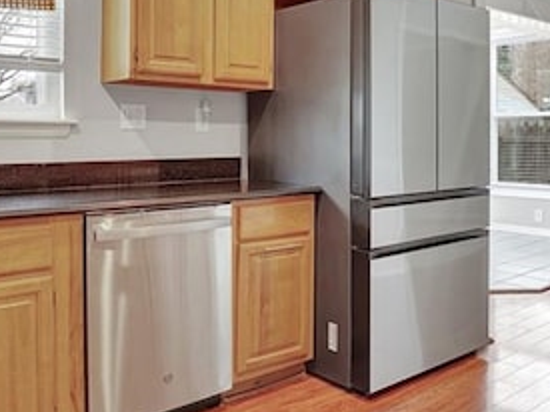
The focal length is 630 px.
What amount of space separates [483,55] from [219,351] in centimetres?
195

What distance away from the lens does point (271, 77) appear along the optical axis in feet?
10.1

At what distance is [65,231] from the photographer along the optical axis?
224cm

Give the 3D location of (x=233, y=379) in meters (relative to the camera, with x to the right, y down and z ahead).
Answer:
(-0.17, 0.73, 2.77)

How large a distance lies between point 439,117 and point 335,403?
138 cm

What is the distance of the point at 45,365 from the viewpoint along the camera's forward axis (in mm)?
2252

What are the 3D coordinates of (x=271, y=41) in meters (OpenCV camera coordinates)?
(-0.02, -0.83, 3.06)

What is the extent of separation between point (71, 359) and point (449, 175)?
1.87 metres

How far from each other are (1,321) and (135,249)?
0.50 metres

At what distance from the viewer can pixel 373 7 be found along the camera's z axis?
8.64 feet

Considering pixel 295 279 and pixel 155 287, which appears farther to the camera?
pixel 295 279

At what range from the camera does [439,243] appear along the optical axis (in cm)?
305

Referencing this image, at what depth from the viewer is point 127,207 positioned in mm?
2333

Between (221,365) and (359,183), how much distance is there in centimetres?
96

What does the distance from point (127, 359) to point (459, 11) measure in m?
2.19

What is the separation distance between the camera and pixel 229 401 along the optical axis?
2808 mm

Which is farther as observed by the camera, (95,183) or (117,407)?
(95,183)

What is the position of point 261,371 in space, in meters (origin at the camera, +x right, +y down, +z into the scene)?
(-0.06, 0.72, 2.87)

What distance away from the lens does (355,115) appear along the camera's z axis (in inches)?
108

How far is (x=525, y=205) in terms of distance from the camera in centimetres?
695
